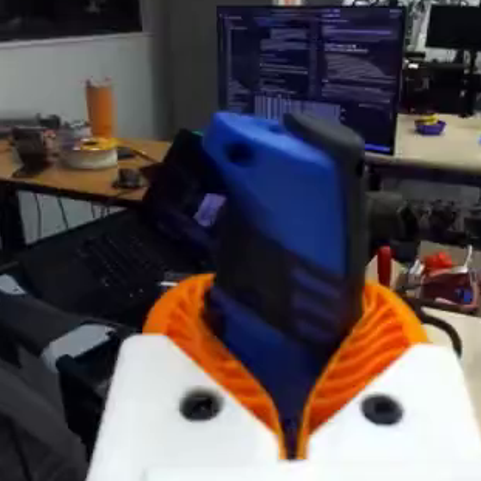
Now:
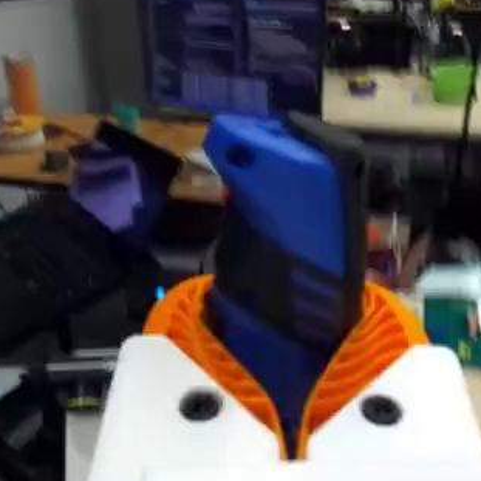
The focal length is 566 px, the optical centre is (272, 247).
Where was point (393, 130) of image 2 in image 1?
[463, 167]
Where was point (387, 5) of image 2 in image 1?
[451, 55]
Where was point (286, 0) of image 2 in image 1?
[364, 25]
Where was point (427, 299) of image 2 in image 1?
out of view
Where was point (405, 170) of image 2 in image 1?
[470, 214]
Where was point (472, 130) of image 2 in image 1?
out of view
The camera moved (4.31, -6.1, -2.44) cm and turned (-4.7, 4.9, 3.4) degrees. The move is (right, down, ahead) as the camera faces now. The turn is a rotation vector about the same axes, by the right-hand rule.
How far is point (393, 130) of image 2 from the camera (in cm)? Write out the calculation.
Match in image 1: (463, 167)
Lens distortion: small
With the camera's turn undone = (463, 167) rotated by (4.7, -4.9, -3.4) degrees = (407, 112)
Parallax in y = 112 − 130 = -18 px
Pixels from centre = 112 − 247 = -135 px
Depth = (focal length × move down − pixels from centre × move ahead) / parallax = (566 × (-6.1) − (-135) × (-2.44)) / (-18) = (-3452.6 − 329.4) / (-18) = -3782 / (-18) = 210.1 cm
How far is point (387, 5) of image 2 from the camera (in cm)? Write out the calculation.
Match in image 1: (451, 55)
Lens distortion: small
With the camera's turn undone = (451, 55) rotated by (4.7, -4.9, -3.4) degrees = (391, -2)
Parallax in y = -2 − 5 = -7 px, too small to triangulate
Depth ≈ 478.0 cm
